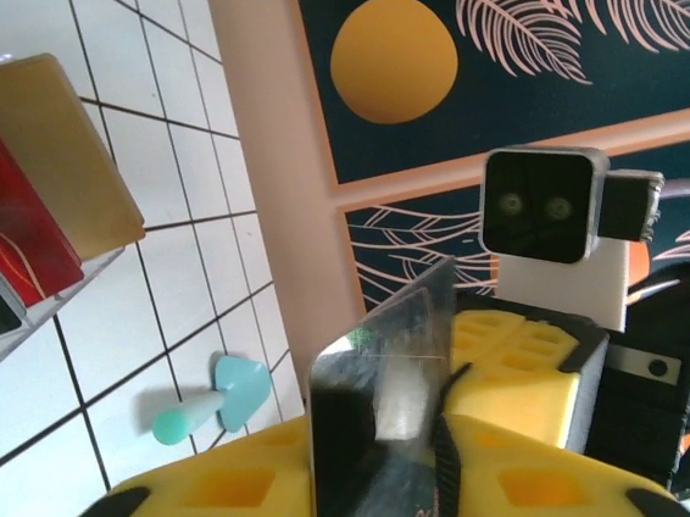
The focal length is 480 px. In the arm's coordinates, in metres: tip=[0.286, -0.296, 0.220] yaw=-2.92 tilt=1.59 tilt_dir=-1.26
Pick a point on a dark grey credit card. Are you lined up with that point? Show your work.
Dark grey credit card: at (383, 427)
Going straight down, the gripper lands: left of the image
Error right in the image ~ -0.006 m, after correcting for the viewing angle (in raw pixels, the point is right of the landing spot)
Error up in the image ~ -0.006 m
Image right, in the arm's axes = (cos(yaw), sin(yaw)) = (cos(-2.92), sin(-2.92)) = (-0.976, -0.220)
Image up, in the arm's axes = (-sin(yaw), cos(yaw)) = (0.220, -0.976)
Move = error right * image right + error up * image up = -0.006 * (-0.976, -0.220) + (-0.006) * (0.220, -0.976) = (0.005, 0.007) m
Goal = tip + move = (0.286, -0.296) + (0.005, 0.007) = (0.291, -0.289) m
Distance to move = sqrt(0.005**2 + 0.007**2) = 0.009 m
Lined up (within 0.02 m)? 0.009 < 0.02, so yes
